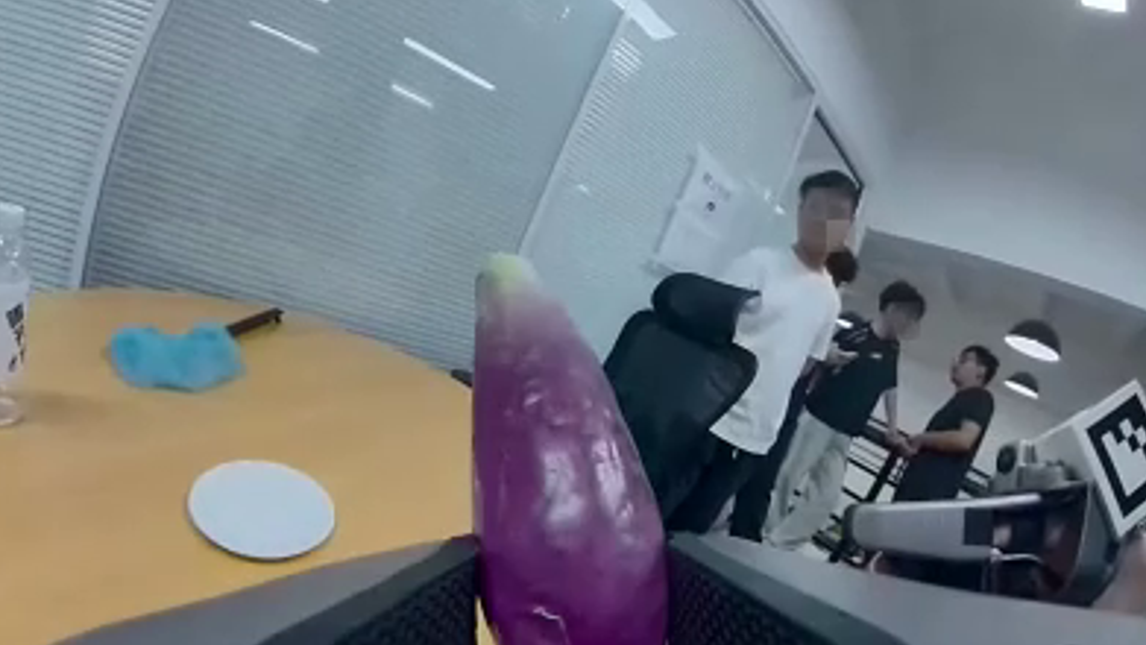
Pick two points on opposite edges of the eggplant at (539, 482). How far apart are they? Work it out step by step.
Physical size ~ 4.5 cm
Endpoints: (476, 486), (645, 476)
Size in pixels = sqrt((645 - 476)**2 + (486 - 476)**2) = 169 px
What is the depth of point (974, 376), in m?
1.848
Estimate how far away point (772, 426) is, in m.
1.268
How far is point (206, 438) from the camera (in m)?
0.445
